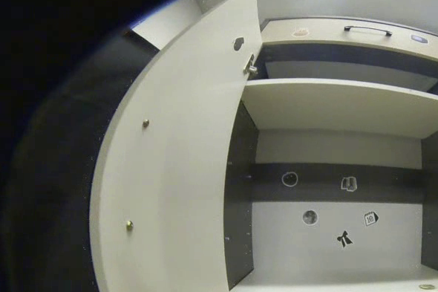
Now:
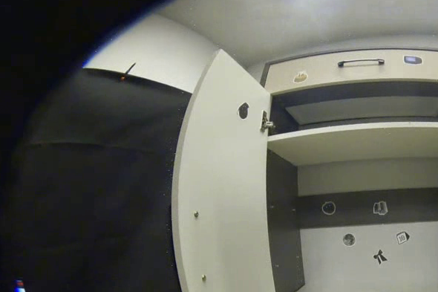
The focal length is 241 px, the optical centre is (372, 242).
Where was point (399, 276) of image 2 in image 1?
[364, 261]
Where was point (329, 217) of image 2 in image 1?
[289, 189]
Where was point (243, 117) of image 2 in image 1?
[235, 49]
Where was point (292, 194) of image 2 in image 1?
[249, 159]
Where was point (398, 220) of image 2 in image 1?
[366, 199]
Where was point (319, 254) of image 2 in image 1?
[273, 232]
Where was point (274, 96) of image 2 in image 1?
[265, 45]
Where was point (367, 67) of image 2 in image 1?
[374, 35]
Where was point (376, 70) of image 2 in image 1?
[383, 39]
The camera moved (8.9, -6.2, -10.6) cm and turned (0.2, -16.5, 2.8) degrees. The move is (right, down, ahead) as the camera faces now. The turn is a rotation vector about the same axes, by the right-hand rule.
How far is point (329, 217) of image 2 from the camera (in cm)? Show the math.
Same point in image 1: (289, 189)
Lens distortion: too large to triangulate
Estimated depth ≈ 77.5 cm
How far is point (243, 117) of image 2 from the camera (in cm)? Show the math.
Same point in image 1: (235, 49)
Lens distortion: too large to triangulate
Estimated depth ≈ 35.9 cm
